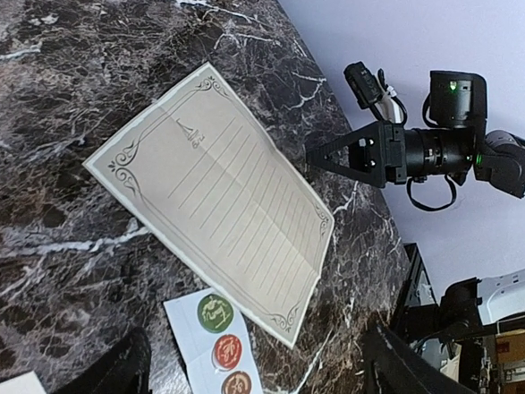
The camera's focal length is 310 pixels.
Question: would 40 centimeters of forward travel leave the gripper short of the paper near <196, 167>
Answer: No

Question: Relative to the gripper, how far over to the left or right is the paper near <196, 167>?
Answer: 0.052 meters left

